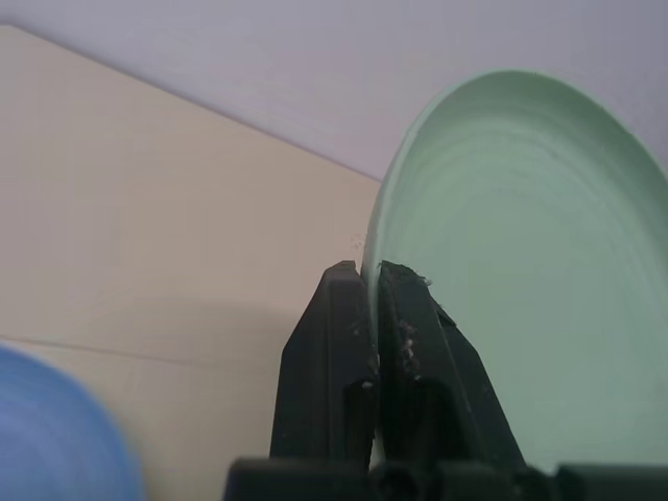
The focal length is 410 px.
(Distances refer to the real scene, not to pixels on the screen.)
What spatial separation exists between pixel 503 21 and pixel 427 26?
0.264 ft

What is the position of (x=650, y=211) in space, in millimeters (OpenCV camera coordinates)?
(140, -18, 180)

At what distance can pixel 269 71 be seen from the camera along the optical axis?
0.440 metres

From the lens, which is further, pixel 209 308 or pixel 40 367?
pixel 209 308

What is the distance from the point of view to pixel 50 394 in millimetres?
205

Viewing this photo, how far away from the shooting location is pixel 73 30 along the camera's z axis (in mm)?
391

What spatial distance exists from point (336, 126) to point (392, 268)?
1.455 feet

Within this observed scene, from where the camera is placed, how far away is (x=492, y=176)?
151 millimetres

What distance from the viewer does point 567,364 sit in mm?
151

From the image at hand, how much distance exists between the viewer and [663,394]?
16.6cm

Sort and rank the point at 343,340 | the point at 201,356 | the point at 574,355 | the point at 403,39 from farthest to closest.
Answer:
the point at 403,39 > the point at 201,356 > the point at 574,355 > the point at 343,340

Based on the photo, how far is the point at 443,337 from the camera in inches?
2.75

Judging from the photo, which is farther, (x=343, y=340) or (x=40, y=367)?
(x=40, y=367)

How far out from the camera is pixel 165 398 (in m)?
0.240

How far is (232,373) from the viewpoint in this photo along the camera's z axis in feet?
0.893

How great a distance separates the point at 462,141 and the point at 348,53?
343 mm

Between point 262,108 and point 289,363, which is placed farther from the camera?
point 262,108

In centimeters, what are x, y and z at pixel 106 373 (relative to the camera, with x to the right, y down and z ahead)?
(-13.0, 7.0, 23.5)

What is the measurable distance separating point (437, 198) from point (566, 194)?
0.072 meters

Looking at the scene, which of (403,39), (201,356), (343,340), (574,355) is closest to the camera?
(343,340)

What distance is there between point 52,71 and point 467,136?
401mm

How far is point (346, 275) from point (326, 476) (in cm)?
4.2

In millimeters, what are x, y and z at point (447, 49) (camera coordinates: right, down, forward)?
(123, -220, 442)
